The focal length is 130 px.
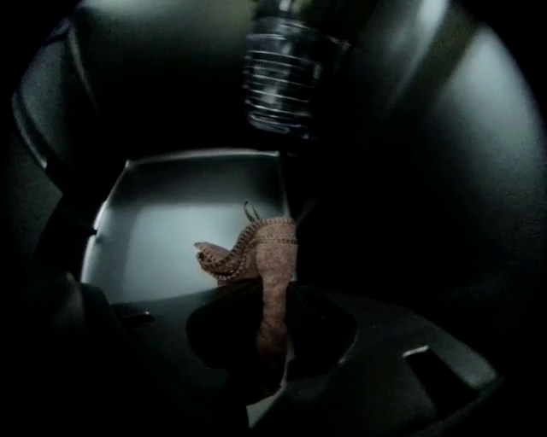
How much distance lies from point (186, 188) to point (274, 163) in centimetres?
13.0

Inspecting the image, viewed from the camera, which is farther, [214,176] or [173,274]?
[214,176]

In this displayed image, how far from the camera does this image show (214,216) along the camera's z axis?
14.4 cm

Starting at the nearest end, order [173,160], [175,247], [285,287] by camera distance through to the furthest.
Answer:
[285,287]
[175,247]
[173,160]

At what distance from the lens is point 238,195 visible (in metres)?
0.16

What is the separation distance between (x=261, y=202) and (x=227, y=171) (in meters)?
0.07

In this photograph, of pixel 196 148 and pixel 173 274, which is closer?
pixel 173 274

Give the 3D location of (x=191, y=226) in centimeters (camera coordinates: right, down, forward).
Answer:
(-9.7, 1.2, 13.5)

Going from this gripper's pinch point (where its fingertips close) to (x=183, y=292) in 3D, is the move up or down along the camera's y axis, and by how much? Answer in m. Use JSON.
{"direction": "down", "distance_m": 0.029}

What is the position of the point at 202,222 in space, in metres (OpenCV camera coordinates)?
(-0.085, 0.007, 0.139)

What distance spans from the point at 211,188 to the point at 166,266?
0.11 meters

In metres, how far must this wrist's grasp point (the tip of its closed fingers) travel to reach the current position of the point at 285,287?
0.02

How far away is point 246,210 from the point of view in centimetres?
15.3

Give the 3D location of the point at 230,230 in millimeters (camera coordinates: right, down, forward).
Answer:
(-50, 17, 141)

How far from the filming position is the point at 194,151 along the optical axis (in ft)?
0.55

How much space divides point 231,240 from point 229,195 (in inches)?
2.27

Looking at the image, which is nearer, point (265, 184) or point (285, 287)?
point (285, 287)

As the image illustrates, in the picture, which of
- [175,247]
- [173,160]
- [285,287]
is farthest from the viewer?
[173,160]

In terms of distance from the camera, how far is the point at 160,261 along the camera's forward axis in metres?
0.11

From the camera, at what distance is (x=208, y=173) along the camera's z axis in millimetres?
162

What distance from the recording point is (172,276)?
0.366ft

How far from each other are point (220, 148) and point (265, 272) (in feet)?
0.60

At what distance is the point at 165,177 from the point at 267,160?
6.06 inches

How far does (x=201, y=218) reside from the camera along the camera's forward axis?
14.0cm

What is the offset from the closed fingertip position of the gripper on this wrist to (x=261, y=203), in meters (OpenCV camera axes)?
(-0.009, -0.069, 0.053)

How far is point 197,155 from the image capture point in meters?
0.17
